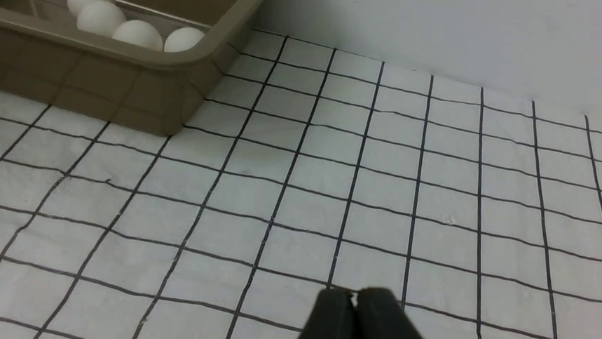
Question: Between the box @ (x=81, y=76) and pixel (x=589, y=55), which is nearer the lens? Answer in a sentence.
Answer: Of pixel (x=589, y=55) and the box @ (x=81, y=76), the shallower in depth is the box @ (x=81, y=76).

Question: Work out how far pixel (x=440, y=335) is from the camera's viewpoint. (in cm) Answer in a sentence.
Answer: The estimated depth of pixel (x=440, y=335) from the camera is 38.0cm.

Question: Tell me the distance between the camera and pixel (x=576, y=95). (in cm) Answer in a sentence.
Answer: From the lens, pixel (x=576, y=95) is about 56.8cm away.

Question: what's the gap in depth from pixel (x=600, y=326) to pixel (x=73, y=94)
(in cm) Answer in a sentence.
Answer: With pixel (x=600, y=326) set to zero depth, pixel (x=73, y=94) sits at 7.6cm.

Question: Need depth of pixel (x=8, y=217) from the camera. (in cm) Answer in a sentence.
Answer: From the look of it, pixel (x=8, y=217) is 40.9cm from the camera.

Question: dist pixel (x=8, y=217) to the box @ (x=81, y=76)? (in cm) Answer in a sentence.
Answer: The actual distance between pixel (x=8, y=217) and the box @ (x=81, y=76) is close to 11.0cm.

